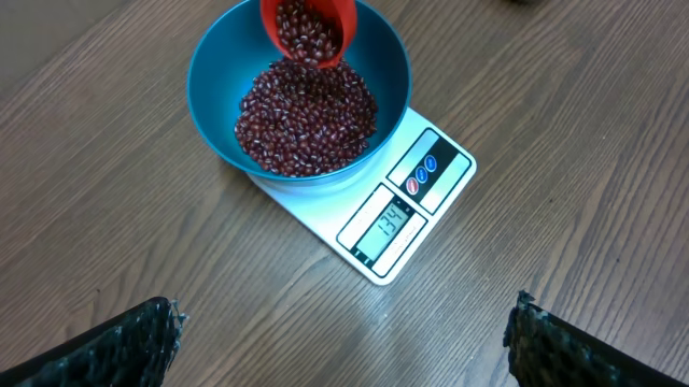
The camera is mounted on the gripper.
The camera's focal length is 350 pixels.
TCP centering move for the blue bowl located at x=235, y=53: left 9.5 centimetres; up 5.0 centimetres
distance from fingertips to the white scale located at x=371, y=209: 22.0 centimetres
remaining stroke from the jaw tips to the blue bowl: 25.0 centimetres
